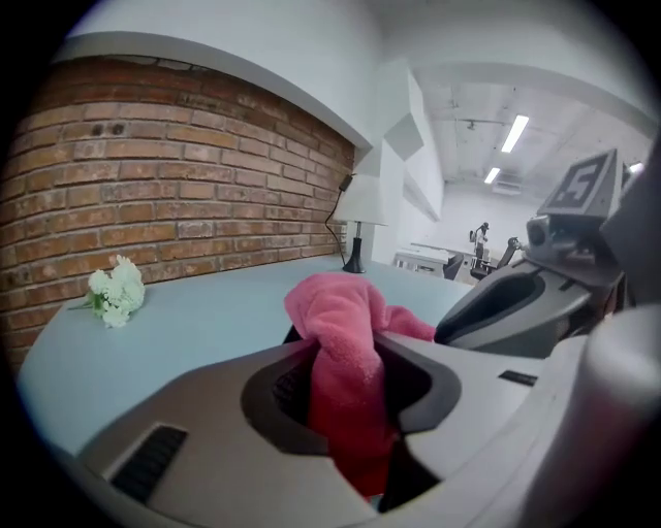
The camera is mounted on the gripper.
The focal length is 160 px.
Tell me: pixel 460,207 or pixel 284,270, which is nearer the camera?
Pixel 284,270
Tell me: pixel 256,184 or pixel 359,154, which is nearer the camera?
Pixel 256,184
Tell me: pixel 381,282 or pixel 341,231, which is nearer the camera?
Pixel 381,282
Please tell me the depth of pixel 399,173 as seen from the camera. [inches]
38.7 inches
What distance separates pixel 284,270 from pixel 399,173? [inches]
39.4 inches
